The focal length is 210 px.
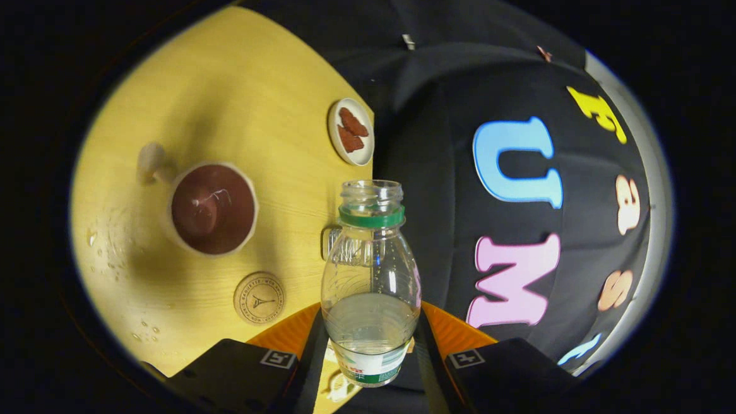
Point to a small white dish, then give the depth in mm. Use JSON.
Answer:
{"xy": [350, 131], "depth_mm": 521}

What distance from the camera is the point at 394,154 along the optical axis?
0.672 m

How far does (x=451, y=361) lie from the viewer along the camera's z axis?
56 millimetres

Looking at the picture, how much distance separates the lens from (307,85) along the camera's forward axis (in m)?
0.397

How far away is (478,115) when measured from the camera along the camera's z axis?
55.7 centimetres

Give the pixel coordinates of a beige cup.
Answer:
(211,209)

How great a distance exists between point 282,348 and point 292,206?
306 millimetres

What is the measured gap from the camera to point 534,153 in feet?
1.536

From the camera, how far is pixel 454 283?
53.7 cm

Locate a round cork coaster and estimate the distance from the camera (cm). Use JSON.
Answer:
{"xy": [259, 298], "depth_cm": 24.9}

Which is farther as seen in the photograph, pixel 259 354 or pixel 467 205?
pixel 467 205

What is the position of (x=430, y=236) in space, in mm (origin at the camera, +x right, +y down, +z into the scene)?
(184, 98, 589)

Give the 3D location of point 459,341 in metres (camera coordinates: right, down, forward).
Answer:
(0.046, 0.077, 0.075)

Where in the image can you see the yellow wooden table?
(229, 86)

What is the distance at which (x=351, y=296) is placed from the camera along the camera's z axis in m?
0.091

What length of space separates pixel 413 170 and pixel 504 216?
32.2cm

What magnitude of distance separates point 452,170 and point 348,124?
0.338 metres

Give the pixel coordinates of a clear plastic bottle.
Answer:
(371, 281)

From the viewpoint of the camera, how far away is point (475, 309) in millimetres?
495

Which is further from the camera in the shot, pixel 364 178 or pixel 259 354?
pixel 364 178

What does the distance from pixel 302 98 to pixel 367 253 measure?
0.442 metres
